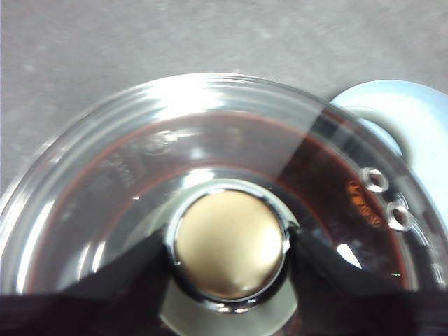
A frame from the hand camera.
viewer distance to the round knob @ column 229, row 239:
4.0 inches
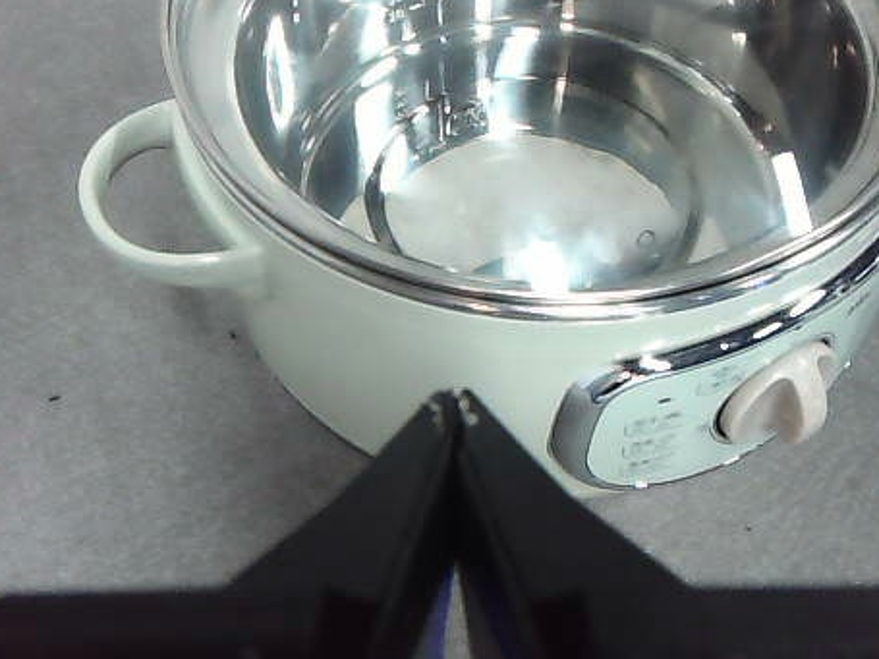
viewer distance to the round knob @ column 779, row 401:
9.9 inches
